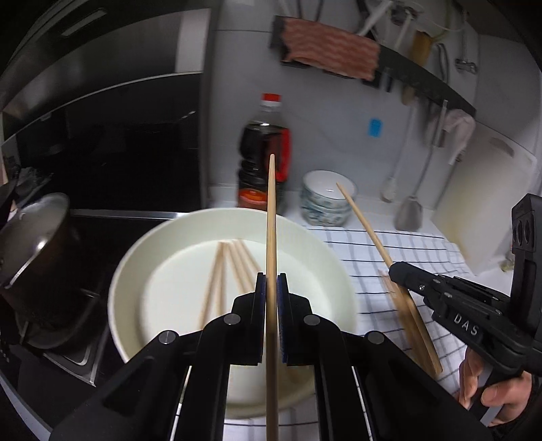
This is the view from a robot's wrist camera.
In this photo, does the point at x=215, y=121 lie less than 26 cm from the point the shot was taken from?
No.
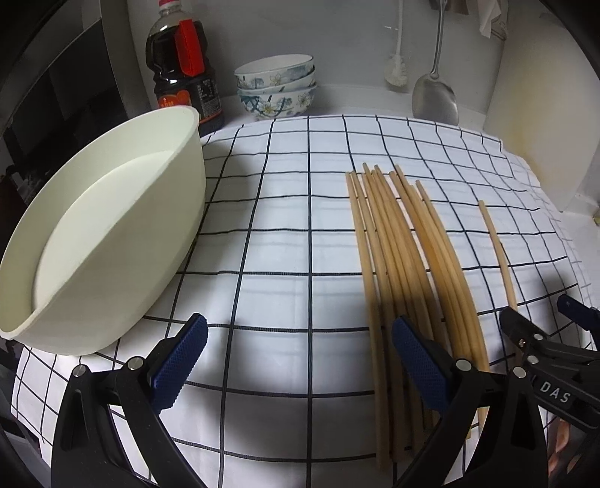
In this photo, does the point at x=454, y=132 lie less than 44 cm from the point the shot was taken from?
Yes.
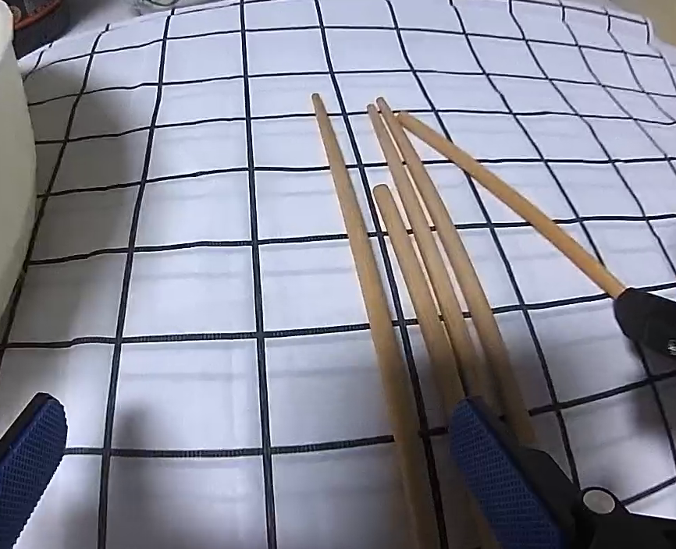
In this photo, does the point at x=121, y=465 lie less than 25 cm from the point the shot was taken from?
Yes.
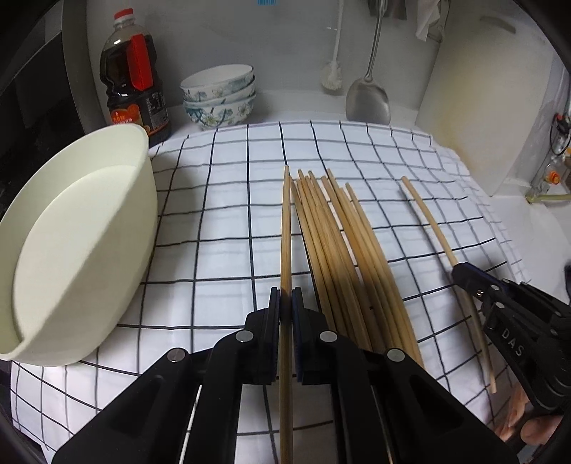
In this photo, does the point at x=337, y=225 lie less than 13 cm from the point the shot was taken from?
No.
